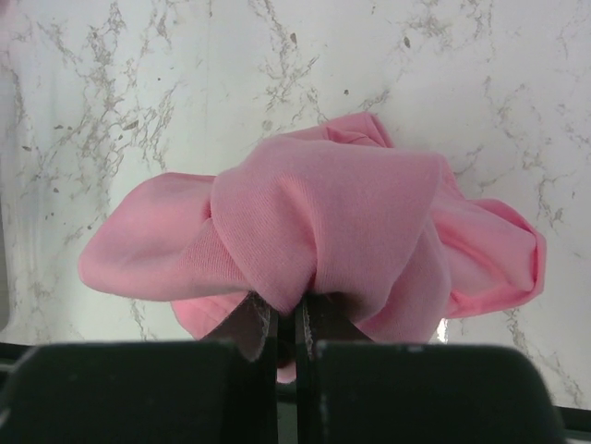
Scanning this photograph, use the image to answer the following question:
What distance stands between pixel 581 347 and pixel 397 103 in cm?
28.6

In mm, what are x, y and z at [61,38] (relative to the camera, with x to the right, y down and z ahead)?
(-343, -272, 526)

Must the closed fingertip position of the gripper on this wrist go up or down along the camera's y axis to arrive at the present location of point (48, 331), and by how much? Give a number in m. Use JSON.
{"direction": "down", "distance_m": 0.129}

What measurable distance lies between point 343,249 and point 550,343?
0.327 m

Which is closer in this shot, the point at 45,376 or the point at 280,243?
the point at 45,376

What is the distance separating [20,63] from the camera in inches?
21.50

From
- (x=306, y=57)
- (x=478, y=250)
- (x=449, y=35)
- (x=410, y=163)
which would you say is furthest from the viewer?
(x=306, y=57)

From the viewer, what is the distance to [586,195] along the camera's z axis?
0.325 m

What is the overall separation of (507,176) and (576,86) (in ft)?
0.334

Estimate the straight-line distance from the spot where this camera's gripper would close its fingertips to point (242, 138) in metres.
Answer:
0.310

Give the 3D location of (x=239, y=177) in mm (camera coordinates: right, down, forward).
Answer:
(-18, -15, 118)

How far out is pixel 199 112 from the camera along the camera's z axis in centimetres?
44.8

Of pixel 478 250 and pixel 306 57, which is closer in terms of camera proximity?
pixel 478 250

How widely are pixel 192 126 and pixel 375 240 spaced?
0.391 meters

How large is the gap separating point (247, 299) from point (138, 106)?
0.455 metres

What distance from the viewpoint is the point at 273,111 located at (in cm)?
41.9

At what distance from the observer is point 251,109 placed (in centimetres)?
42.8

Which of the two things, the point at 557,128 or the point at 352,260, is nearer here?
the point at 352,260

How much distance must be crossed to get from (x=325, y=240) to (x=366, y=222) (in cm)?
1.6

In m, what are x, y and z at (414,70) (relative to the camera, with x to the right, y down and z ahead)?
(0.127, -0.160, 0.377)

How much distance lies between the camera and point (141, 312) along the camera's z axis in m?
0.451

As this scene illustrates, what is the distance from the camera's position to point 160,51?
1.551 ft

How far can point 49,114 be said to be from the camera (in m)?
0.521

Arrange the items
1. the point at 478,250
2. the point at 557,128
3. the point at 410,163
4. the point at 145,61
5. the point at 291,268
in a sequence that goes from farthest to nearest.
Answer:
the point at 145,61 → the point at 557,128 → the point at 478,250 → the point at 410,163 → the point at 291,268

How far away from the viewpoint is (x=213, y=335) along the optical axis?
0.079 meters

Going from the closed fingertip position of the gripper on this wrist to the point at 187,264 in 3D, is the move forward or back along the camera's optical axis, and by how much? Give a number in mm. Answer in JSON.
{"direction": "back", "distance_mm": 34}

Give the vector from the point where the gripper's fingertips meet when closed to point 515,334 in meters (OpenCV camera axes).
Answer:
(0.209, 0.083, 0.185)
